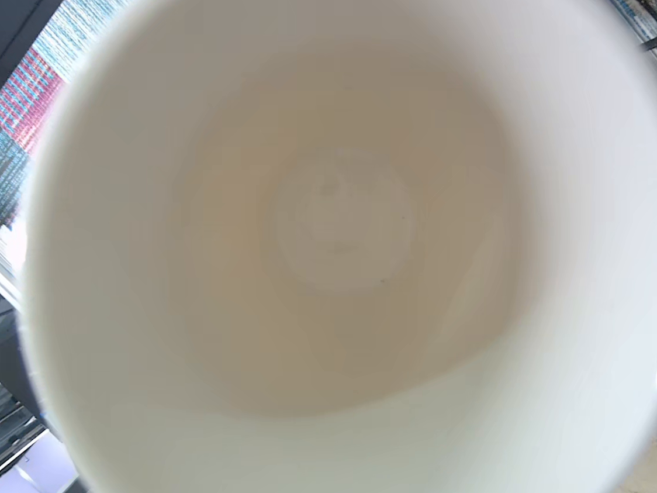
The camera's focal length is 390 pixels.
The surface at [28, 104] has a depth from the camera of 72.2 cm.
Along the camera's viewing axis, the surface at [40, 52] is 70.4 cm out.
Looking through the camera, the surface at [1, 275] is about 75.1 cm away.
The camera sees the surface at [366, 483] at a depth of 7.2 cm.
